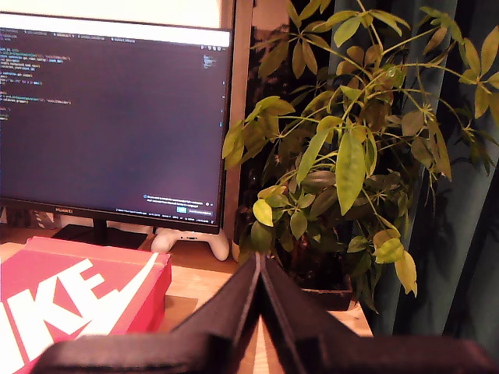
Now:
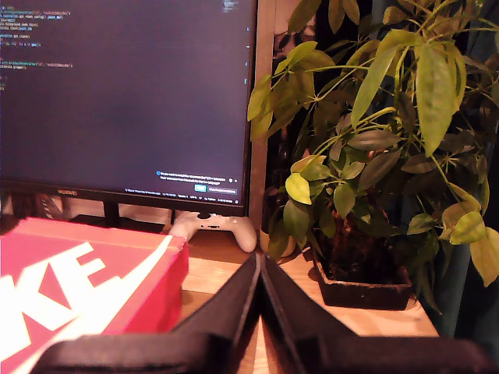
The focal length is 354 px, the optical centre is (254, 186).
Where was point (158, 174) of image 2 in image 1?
[145, 197]
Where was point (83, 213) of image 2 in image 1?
[72, 222]
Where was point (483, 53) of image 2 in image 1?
[411, 108]
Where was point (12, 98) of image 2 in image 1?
[14, 127]
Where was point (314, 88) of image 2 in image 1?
[278, 128]
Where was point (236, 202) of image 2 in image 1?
[212, 222]
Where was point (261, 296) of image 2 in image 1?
on the gripper
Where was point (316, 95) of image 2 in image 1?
[280, 133]
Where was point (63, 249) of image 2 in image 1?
[68, 265]
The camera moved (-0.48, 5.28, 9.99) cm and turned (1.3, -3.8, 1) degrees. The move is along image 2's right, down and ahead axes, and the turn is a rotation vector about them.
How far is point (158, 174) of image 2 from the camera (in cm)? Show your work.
Match in image 1: (145, 197)
Lens distortion: small
With the camera's turn undone = (145, 197) rotated by (-1.3, 3.8, -1) degrees = (170, 206)
Parallax in y = 206 - 174 = 32 px
Pixels from centre = 206 - 186 = 20 px
Depth = (focal length * move down - pixels from centre * move ahead) / parallax = (354 * 5.28 - 20 * 9.99) / 32 = (1869.12 - 199.8) / 32 = 1669.32 / 32 = 52.2 cm
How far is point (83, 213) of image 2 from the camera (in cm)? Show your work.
Match in image 1: (72, 222)
Lens distortion: small
With the camera's turn undone = (72, 222) rotated by (-1.3, 3.8, -1) degrees = (101, 232)
Parallax in y = 232 - 213 = 19 px
Pixels from centre = 232 - 186 = 46 px
Depth = (focal length * move down - pixels from centre * move ahead) / parallax = (354 * 5.28 - 46 * 9.99) / 19 = (1869.12 - 459.54) / 19 = 1409.58 / 19 = 74.2 cm
